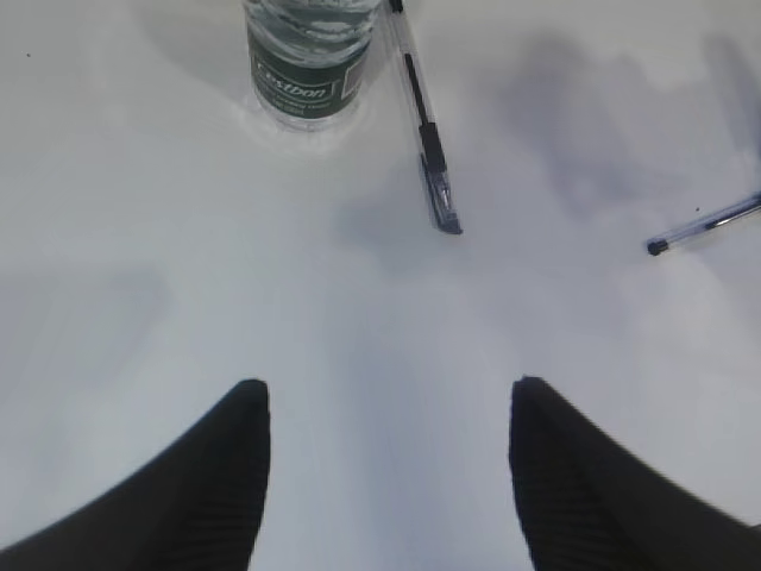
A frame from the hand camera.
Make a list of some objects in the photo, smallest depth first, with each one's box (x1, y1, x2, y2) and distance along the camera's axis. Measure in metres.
clear plastic water bottle: [244, 0, 382, 131], 0.255 m
black pen: [389, 0, 463, 234], 0.340 m
black pen: [647, 194, 761, 256], 0.355 m

